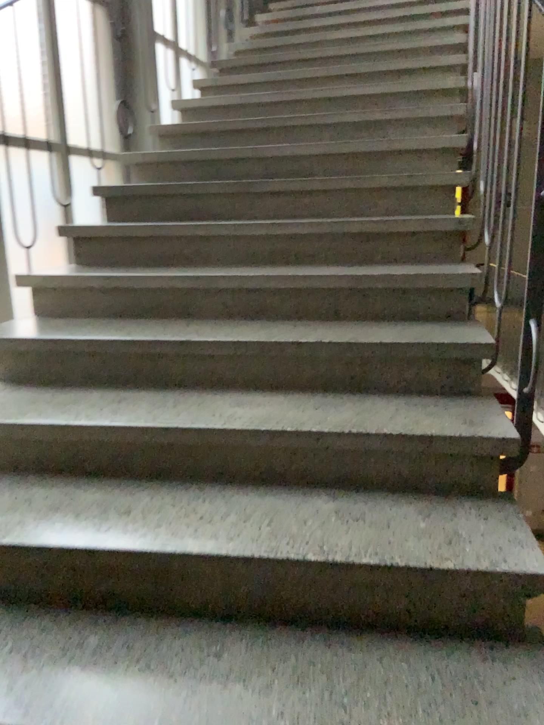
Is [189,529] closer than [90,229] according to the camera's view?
Yes

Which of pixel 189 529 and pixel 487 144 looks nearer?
pixel 189 529

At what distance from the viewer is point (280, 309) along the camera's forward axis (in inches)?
80.1

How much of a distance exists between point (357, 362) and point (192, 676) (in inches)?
37.0

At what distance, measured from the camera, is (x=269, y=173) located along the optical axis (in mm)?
2787

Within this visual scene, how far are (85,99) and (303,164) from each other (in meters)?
1.14

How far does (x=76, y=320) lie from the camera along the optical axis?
7.06 ft

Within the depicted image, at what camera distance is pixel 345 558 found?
48.7 inches

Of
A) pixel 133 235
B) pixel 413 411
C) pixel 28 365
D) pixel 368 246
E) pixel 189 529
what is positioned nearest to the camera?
pixel 189 529

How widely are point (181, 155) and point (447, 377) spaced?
1952 millimetres

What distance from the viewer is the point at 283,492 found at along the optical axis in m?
1.50

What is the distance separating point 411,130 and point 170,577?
7.89ft

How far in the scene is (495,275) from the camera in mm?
1726

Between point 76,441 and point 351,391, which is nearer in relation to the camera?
point 76,441

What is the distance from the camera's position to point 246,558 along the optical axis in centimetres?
127

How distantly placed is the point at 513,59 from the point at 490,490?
45.1 inches

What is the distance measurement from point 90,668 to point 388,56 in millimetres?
3566

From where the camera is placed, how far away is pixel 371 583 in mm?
1229

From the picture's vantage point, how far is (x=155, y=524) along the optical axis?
135cm

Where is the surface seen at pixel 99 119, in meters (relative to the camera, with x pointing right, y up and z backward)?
(-0.84, 1.15, -2.97)

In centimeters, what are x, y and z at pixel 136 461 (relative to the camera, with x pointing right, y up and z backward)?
(-35, -28, -158)

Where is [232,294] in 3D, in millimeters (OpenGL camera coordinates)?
(-131, 204, -2061)

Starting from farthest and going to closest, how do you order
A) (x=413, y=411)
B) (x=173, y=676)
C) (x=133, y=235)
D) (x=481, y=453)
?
(x=133, y=235), (x=413, y=411), (x=481, y=453), (x=173, y=676)
